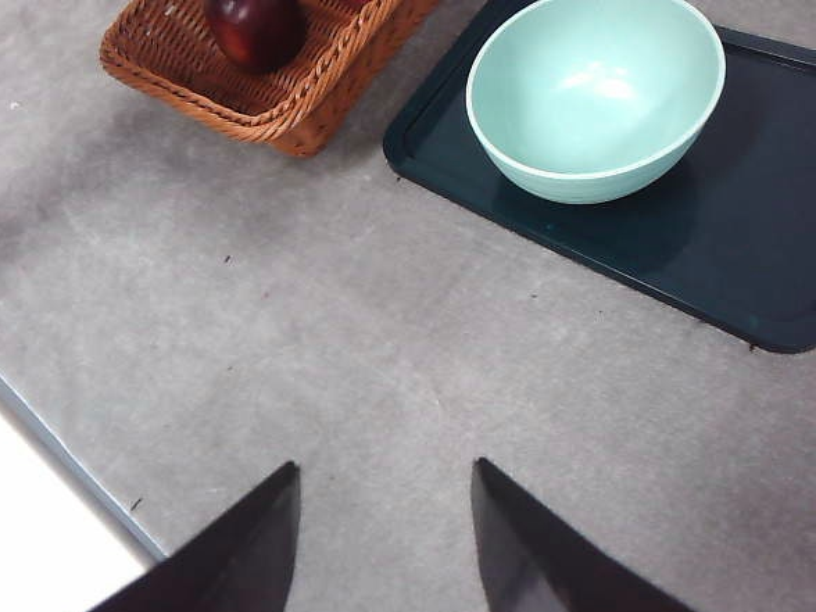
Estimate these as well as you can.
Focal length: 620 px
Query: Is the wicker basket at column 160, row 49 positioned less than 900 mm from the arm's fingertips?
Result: Yes
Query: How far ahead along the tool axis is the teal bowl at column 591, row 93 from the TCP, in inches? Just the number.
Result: 10.9
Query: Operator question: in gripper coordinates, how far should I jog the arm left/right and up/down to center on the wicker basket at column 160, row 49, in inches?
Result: left by 6.4 / up by 3.9
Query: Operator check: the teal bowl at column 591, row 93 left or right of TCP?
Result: right
